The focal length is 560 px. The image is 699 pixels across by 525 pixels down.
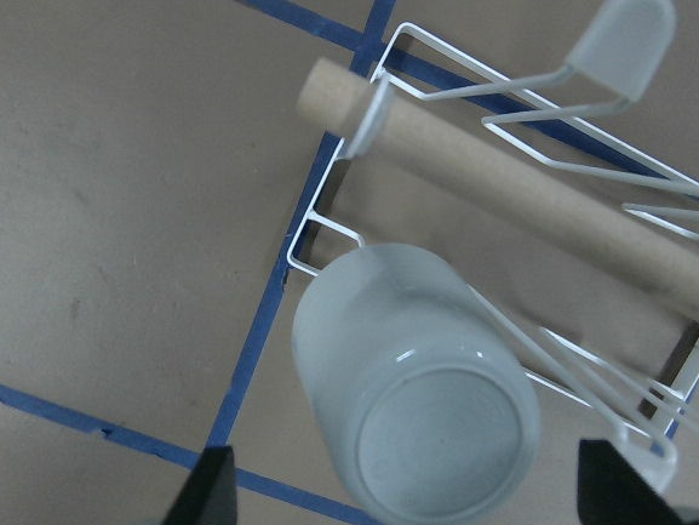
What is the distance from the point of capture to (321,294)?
194mm

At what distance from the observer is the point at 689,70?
0.931ft

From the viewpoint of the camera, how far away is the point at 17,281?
0.291 m

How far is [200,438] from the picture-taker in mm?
307

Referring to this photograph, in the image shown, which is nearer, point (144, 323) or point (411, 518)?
point (411, 518)

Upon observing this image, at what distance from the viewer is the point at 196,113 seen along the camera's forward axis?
0.921ft

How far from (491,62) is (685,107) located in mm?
106

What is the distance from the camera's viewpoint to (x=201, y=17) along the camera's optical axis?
274mm

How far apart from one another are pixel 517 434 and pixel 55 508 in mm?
277

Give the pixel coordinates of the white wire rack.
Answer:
[454, 72]

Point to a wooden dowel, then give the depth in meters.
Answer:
(516, 192), 0.118 meters

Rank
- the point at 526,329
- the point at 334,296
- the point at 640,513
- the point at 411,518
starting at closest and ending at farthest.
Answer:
the point at 640,513, the point at 411,518, the point at 334,296, the point at 526,329

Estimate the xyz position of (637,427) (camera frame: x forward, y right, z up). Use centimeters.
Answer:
(31.1, 16.2, -9.2)

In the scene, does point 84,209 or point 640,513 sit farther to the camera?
point 84,209

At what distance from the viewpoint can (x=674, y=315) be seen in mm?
304

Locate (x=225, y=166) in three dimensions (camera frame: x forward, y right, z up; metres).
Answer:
(0.285, -0.063, 0.049)

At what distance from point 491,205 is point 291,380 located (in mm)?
207

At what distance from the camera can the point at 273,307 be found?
0.976 ft

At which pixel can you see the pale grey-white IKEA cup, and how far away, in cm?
(414, 423), 14.2 cm

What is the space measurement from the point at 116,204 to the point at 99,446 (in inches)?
5.15
